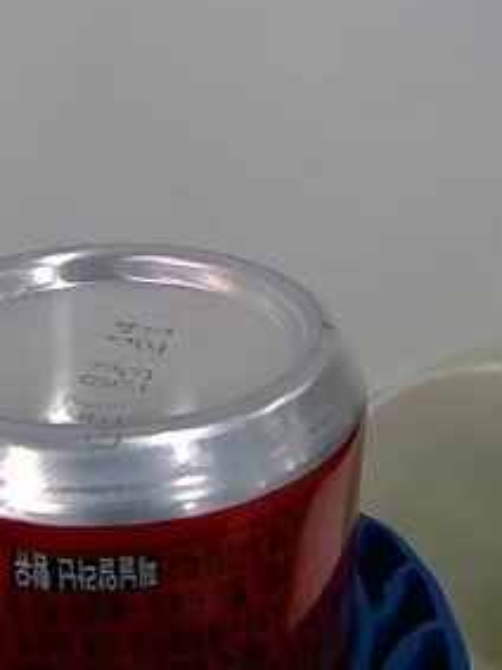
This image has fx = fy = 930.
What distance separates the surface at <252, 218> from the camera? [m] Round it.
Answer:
It's 0.40 metres away.
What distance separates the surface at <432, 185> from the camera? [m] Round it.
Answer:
It's 0.45 metres away.
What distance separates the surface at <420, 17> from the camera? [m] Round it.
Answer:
It's 0.40 metres away.
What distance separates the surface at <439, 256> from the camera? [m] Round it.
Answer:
It's 0.48 metres away.
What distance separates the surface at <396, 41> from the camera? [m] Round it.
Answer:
It's 0.39 metres away.
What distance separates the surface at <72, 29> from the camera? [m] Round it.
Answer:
It's 0.31 metres away.
